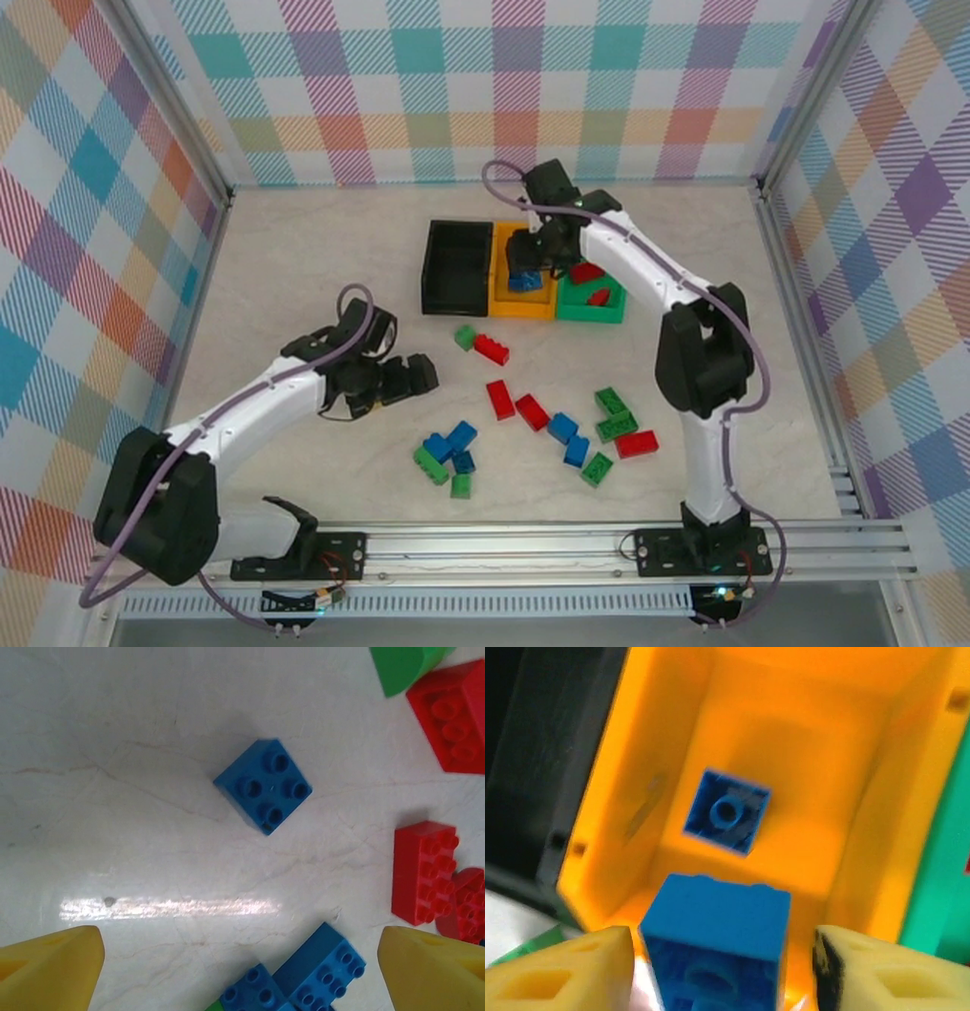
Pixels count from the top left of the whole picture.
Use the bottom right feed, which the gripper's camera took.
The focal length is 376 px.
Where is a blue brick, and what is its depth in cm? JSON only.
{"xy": [713, 919], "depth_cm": 8.6}
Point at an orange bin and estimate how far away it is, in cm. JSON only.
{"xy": [797, 698], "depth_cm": 20.3}
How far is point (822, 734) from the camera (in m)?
0.200
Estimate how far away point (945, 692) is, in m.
0.122
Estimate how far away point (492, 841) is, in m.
0.236
